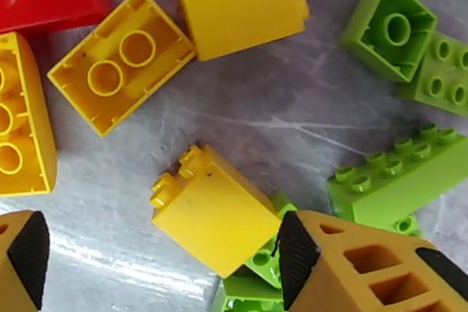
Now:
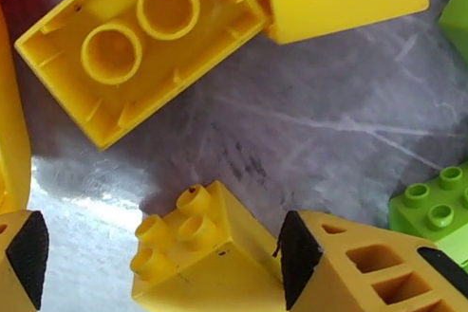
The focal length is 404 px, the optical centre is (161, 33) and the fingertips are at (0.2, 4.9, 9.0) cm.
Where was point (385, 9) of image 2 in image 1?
[270, 34]
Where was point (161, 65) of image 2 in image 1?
[136, 82]
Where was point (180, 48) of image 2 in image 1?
[146, 71]
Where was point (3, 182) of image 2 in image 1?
[39, 168]
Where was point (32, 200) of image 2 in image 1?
[57, 182]
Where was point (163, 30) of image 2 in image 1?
[135, 61]
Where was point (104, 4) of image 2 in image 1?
[99, 48]
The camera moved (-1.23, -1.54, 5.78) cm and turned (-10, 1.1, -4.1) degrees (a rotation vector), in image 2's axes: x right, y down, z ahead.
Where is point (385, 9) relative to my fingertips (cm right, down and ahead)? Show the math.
Same point in image 1: (270, 34)
Lens distortion: too large to triangulate
Estimated depth ~ 7.5 cm
Right of the camera ~ 4.8 cm
Down from the camera ~ -0.5 cm
From the fingertips = (right, down, depth) - fingertips = (4.8, -0.5, 7.5) - (0.2, 4.9, 9.0) = (4.6, -5.4, -1.5) cm
Between the fingers? no
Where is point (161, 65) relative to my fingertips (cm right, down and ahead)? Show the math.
Same point in image 1: (136, 82)
Lens distortion: small
Without the rotation = (136, 82) rotated by (10, -1.1, 4.1) degrees = (127, 9)
Parallax in y = 9 - 65 = -56 px
Pixels from centre = 9 - 33 = -24 px
Depth = (focal length * move down - pixels from centre * move ahead) / parallax = (404 * (-1.54) - (-24) * 5.78) / (-56) = (-622.16 - (-138.72)) / (-56) = -483.44 / (-56) = 8.6 cm
Right of the camera = (x - centre x) * depth / focal length = (161 - 161) * 8.6 / 404 = 0.0 cm
Down from the camera = (y - centre y) * depth / focal length = (65 - 33) * 8.6 / 404 = 0.7 cm
From the fingertips = (right, down, depth) - fingertips = (0.0, 0.7, 8.6) - (0.2, 4.9, 9.0) = (-0.2, -4.2, -0.4) cm
Between the fingers? no
